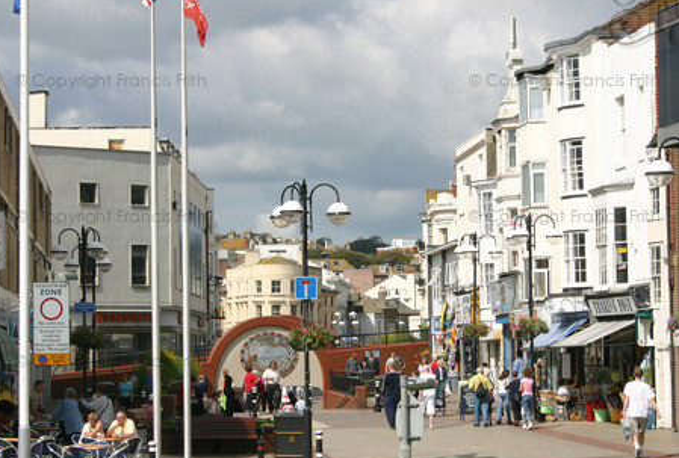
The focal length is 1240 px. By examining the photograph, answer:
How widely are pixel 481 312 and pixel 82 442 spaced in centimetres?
4659

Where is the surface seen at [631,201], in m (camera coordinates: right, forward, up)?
(9.33, 39.42, 0.87)

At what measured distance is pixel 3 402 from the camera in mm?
28815

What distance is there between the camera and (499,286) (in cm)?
5858

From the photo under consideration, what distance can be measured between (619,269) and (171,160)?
33242mm

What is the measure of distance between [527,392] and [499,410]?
6.61 feet

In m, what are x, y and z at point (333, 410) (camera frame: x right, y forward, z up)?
(-0.23, 46.67, -6.82)

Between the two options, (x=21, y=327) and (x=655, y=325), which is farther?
(x=655, y=325)

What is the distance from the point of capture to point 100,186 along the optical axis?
6630 cm

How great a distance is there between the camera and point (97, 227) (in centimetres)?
6563

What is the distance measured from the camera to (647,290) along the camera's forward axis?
36197 mm

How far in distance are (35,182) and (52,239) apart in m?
18.2

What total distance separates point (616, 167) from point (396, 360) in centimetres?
1090

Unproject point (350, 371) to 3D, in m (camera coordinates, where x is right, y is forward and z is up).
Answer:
(0.44, 50.96, -5.84)

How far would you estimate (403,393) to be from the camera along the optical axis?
50.3 feet

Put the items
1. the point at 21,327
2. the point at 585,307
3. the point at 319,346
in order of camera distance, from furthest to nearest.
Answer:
1. the point at 585,307
2. the point at 319,346
3. the point at 21,327

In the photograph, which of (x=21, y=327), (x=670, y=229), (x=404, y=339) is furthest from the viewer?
(x=404, y=339)

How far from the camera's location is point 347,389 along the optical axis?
49157 mm

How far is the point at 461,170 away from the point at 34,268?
38138 mm

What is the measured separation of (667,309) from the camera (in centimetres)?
3305

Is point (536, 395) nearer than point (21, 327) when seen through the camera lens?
No

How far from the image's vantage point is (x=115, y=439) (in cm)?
2205

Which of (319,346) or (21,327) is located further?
(319,346)
